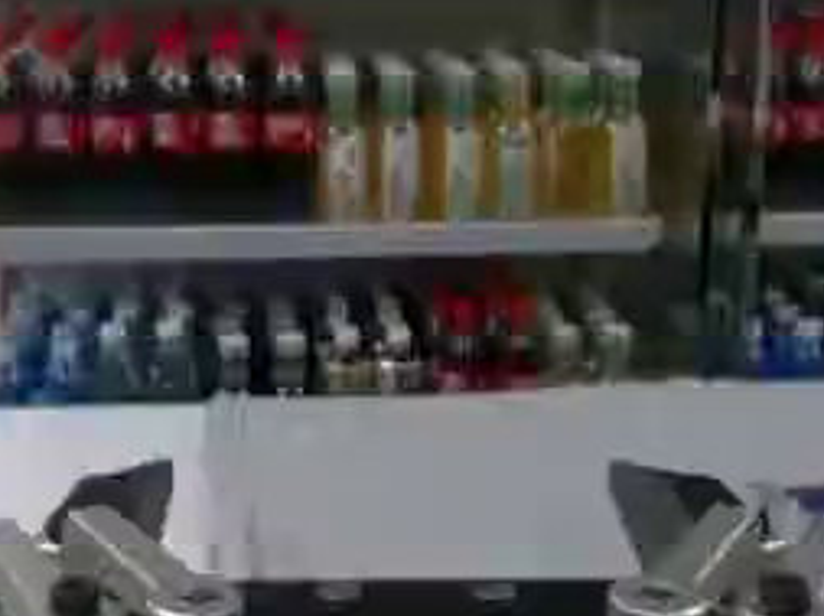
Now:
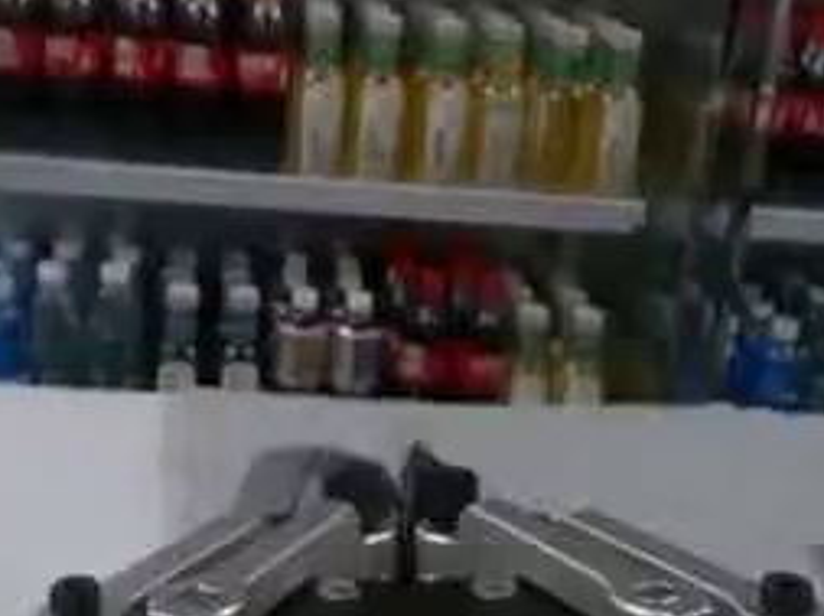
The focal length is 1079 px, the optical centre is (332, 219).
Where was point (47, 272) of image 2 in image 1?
[107, 333]
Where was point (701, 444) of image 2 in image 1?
[663, 411]
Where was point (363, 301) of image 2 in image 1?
[402, 335]
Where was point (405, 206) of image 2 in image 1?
[435, 244]
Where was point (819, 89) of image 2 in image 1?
[815, 98]
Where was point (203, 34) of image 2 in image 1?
[233, 102]
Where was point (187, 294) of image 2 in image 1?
[239, 344]
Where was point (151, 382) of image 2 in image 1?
hidden
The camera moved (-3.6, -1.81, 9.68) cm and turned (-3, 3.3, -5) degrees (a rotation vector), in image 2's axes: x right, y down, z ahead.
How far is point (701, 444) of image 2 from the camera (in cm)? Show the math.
In image 1: (663, 411)
Lens distortion: small
With the camera's turn undone = (663, 411) rotated by (3, -3.3, 5) degrees = (579, 375)
Shift in x = 579 - 701 = -122 px
Pixels from centre = 579 - 332 = 247 px
Depth = (focal length · move right - pixels from centre · move ahead) / shift = (1079 · (-3.6) - 247 · 9.68) / (-122) = (-3884.4 - 2390.96) / (-122) = -6275.36 / (-122) = 51.4 cm
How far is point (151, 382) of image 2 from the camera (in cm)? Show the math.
In image 1: hidden, so can't triangulate
Estimated depth ≈ 131.0 cm
